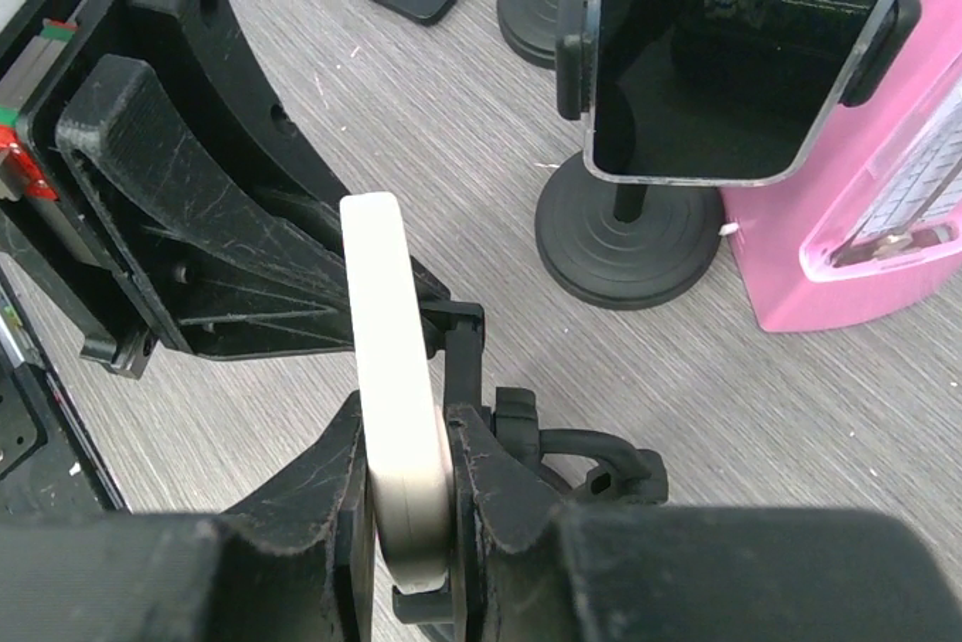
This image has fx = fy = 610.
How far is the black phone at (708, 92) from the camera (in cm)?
18.0
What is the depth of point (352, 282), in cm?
11.3
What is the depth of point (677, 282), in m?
0.358
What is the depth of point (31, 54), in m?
0.118
